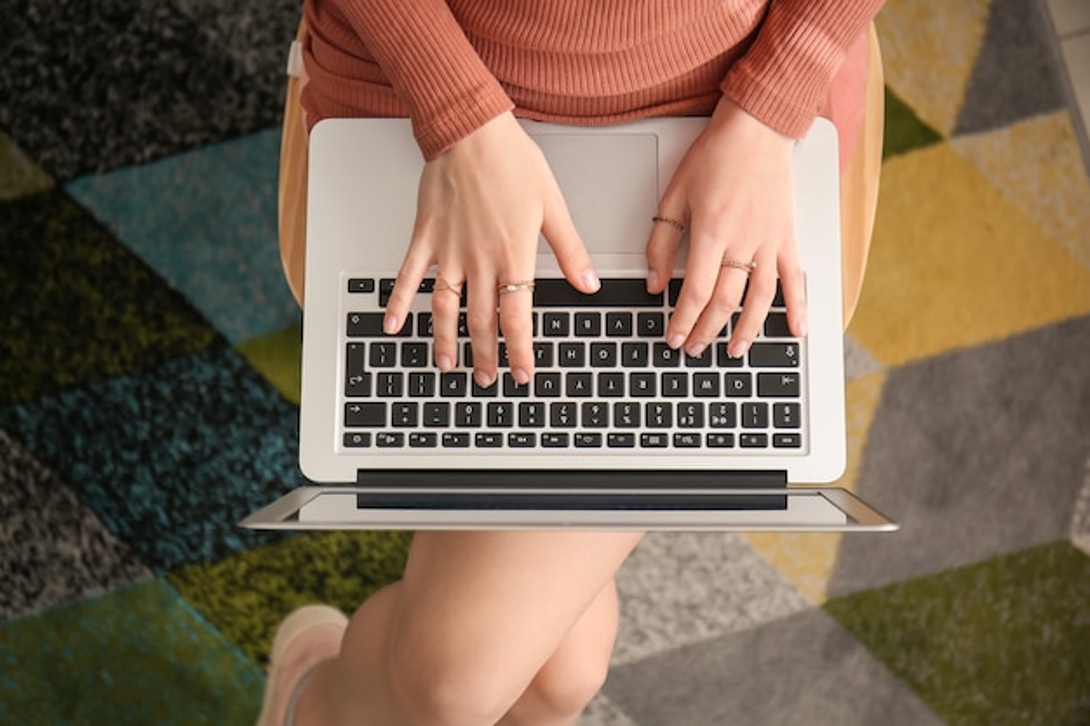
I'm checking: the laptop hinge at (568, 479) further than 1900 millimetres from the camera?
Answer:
no
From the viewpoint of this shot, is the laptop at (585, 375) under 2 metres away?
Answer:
yes
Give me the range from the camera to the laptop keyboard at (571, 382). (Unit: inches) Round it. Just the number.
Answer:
38
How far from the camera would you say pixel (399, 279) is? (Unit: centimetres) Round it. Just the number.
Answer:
95
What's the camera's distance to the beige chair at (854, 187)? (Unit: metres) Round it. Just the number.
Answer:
1.06
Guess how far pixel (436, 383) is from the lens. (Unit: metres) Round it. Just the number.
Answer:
0.97
